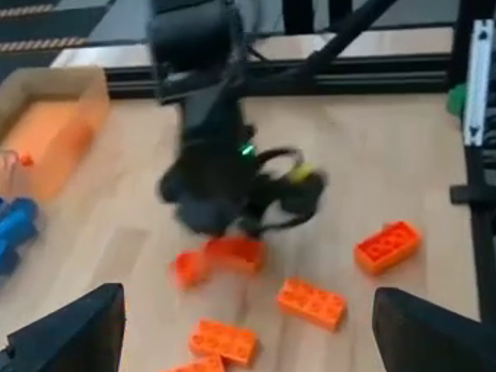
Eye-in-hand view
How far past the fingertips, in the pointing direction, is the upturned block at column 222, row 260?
About 40.2 centimeters
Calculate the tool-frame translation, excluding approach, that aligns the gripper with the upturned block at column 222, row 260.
Right by 1.0 centimeters and down by 16.3 centimeters
